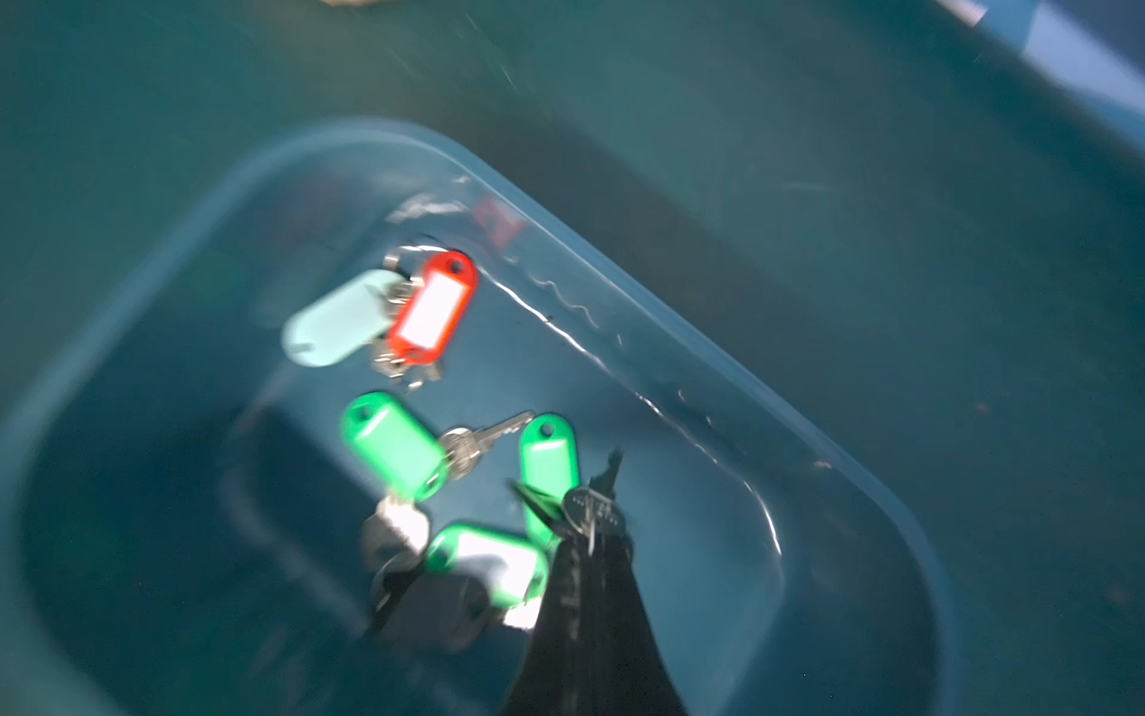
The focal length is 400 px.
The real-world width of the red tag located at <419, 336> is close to 0.8 inches.
